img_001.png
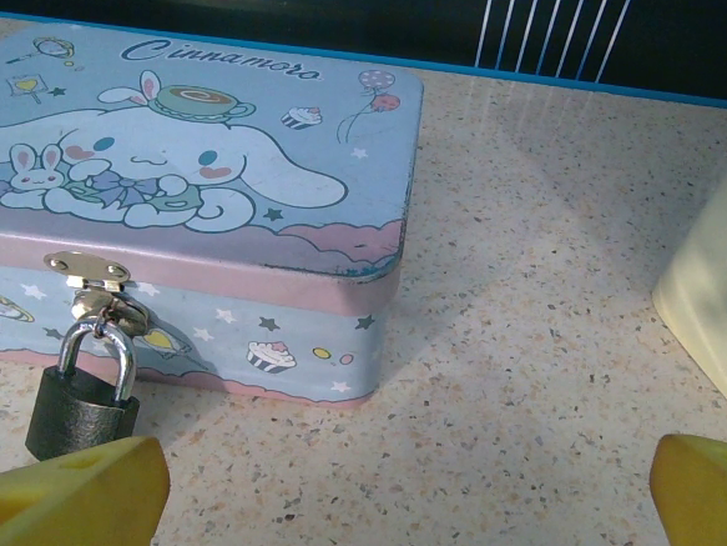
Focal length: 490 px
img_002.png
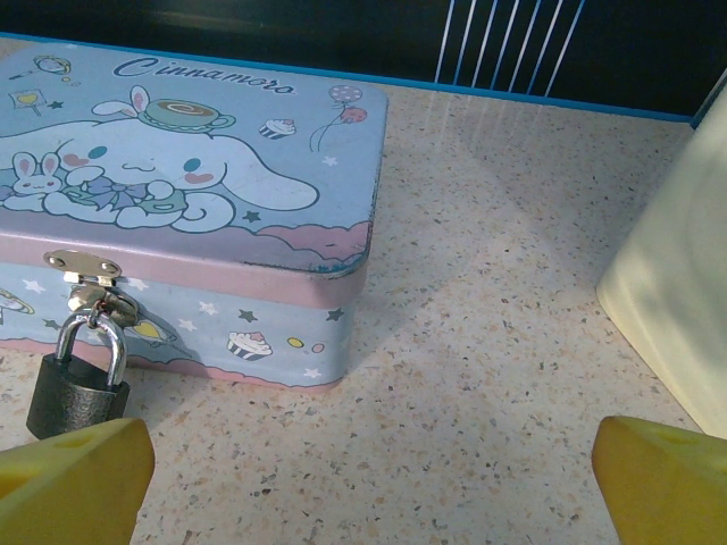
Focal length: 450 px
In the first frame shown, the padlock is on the left.
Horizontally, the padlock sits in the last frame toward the left.
